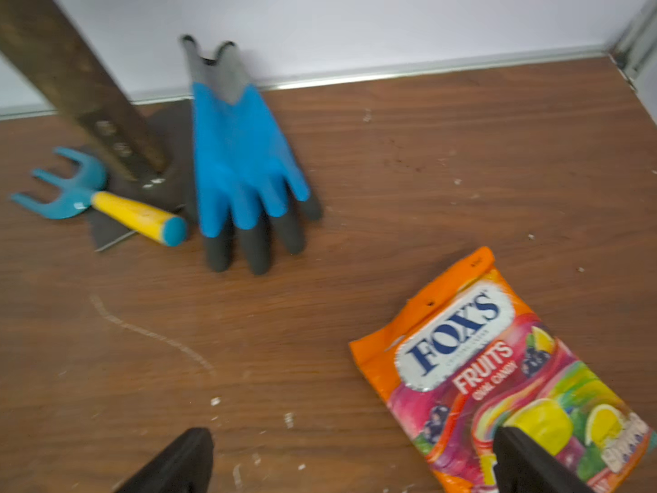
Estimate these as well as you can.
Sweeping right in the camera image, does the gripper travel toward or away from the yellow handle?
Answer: away from
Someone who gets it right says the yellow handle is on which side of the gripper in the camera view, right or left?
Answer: left
